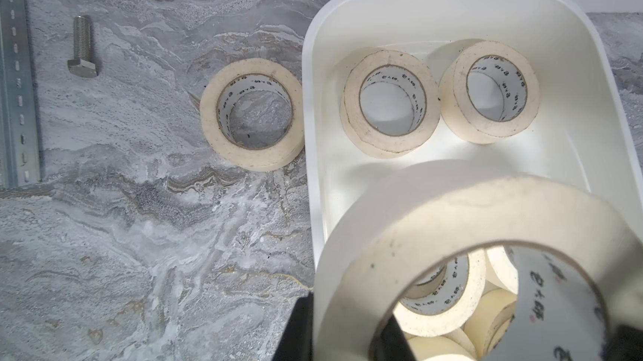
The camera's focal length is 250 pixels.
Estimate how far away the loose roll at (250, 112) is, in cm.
26.1
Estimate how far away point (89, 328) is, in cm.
25.5
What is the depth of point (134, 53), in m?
0.297
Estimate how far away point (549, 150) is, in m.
0.324
